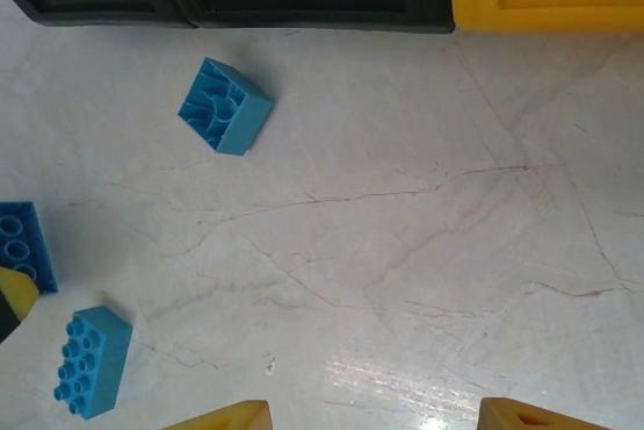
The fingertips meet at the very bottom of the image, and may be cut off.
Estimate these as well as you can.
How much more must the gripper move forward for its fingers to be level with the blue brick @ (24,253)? 18.3 centimetres
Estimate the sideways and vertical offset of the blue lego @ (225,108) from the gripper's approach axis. left by 7.1 centimetres, up by 3.7 centimetres
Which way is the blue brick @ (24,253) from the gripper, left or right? left
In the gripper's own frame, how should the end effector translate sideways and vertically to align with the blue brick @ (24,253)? left by 21.5 centimetres, down by 5.2 centimetres
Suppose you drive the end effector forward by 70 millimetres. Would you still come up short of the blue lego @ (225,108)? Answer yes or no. yes
